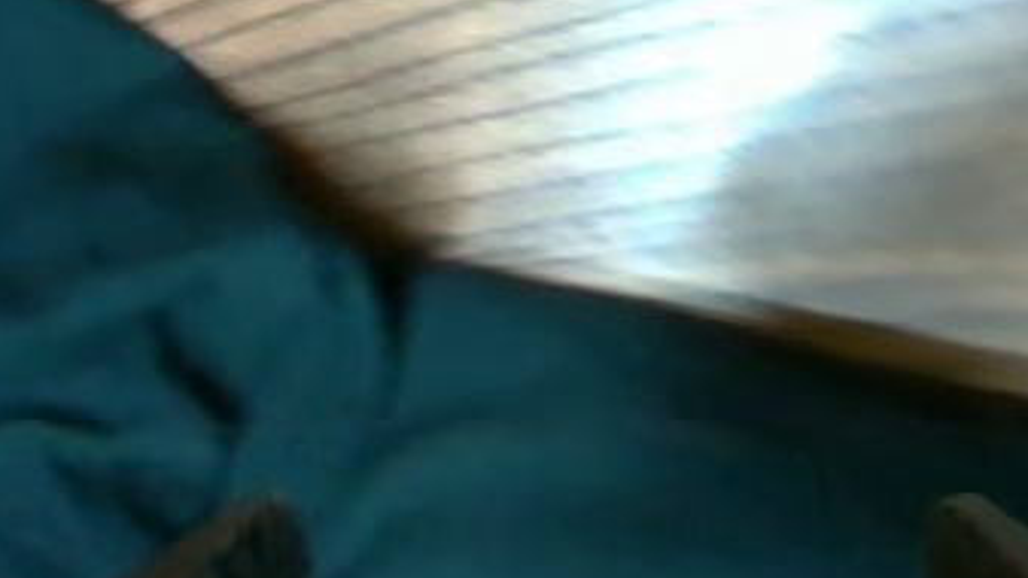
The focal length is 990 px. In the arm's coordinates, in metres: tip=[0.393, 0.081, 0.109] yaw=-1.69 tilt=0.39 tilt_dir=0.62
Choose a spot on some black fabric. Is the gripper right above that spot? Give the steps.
Black fabric: at (19, 330)
Where the gripper would land: (760, 272)
Offset right in the image: about -0.184 m
Offset up in the image: about -0.025 m
Image right, in the arm's axes = (cos(yaw), sin(yaw)) = (cos(-1.69), sin(-1.69)) = (-0.119, -0.993)
Image up, in the arm's axes = (-sin(yaw), cos(yaw)) = (0.993, -0.119)
Move = offset right * image right + offset up * image up = -0.184 * (-0.119, -0.993) + (-0.025) * (0.993, -0.119) = (-0.003, 0.186) m
New position = tip + move = (0.393, 0.081) + (-0.003, 0.186) = (0.390, 0.267) m
Distance to move = sqrt((-0.003)^2 + 0.186^2) = 0.186 m
Lined up (within 0.02 m)? 0.186 >= 0.02, so no
